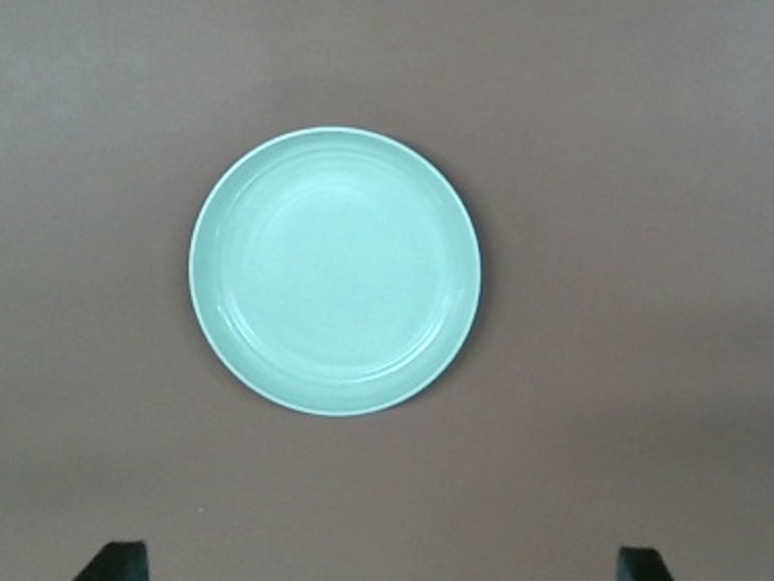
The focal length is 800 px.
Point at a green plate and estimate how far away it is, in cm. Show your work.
Location: (335, 247)
Opposite edges: (189, 270), (479, 270)
Size in pixels = 479 - 189 = 290 px
Actual size ~ 19.8 cm
Distance from the camera = focal length * actual size / size in pixels = 800 * 19.8 / 290 = 54.6 cm
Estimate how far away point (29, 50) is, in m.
0.54
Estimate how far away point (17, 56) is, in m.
0.55
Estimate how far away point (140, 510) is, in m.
0.60
